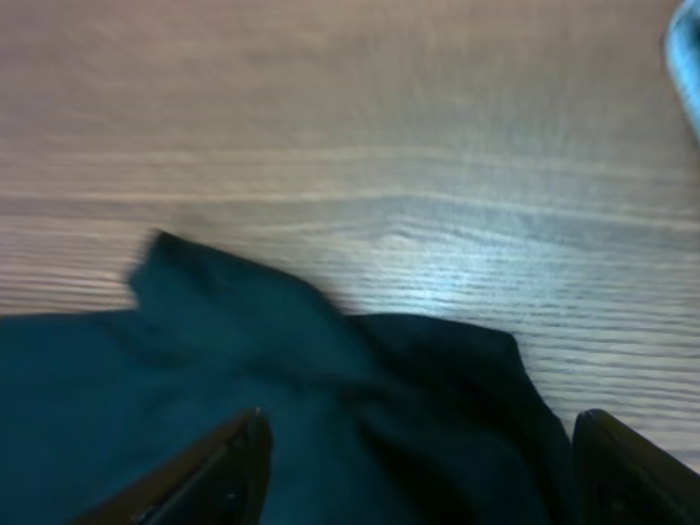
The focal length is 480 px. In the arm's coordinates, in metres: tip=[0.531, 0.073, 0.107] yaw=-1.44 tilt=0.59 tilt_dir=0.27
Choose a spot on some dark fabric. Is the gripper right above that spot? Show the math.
Dark fabric: pixel (419, 436)
Spot straight below the gripper: (446, 379)
Gap right in the picture: about -0.012 m
Gap up in the picture: about -0.024 m
Picture right, in the arm's axes = (cos(yaw), sin(yaw)) = (cos(-1.44), sin(-1.44)) = (0.130, -0.991)
Picture up, in the arm's axes = (-sin(yaw), cos(yaw)) = (0.991, 0.130)
Move = gap right * picture right + gap up * picture up = -0.012 * (0.130, -0.991) + (-0.024) * (0.991, 0.130) = (-0.025, 0.009) m
Target = tip + move = (0.531, 0.073) + (-0.025, 0.009) = (0.506, 0.082) m
Length of the move = sqrt((-0.025)^2 + 0.009^2) = 0.027 m
Lined up (within 0.02 m)? 0.027 >= 0.02, so no
